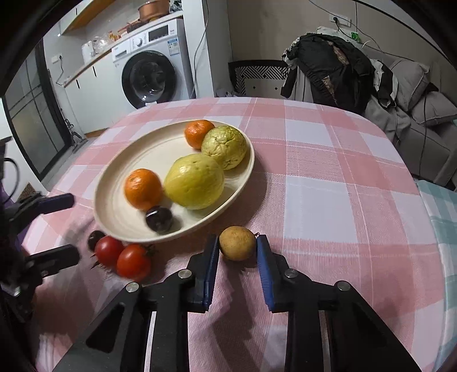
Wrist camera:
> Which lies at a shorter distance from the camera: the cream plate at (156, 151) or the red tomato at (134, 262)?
red tomato
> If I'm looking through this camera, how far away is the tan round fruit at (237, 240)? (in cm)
11.3
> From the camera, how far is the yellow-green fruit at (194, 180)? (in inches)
5.2
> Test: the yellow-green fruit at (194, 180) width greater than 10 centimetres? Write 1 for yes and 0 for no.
0
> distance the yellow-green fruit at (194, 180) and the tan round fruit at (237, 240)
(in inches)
2.2
